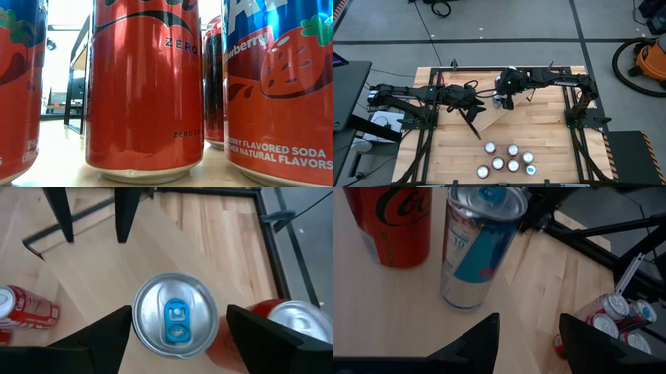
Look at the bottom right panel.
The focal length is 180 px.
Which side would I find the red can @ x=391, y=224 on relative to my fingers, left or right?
From what I can see, left.
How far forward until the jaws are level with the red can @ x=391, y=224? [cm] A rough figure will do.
Approximately 7cm.
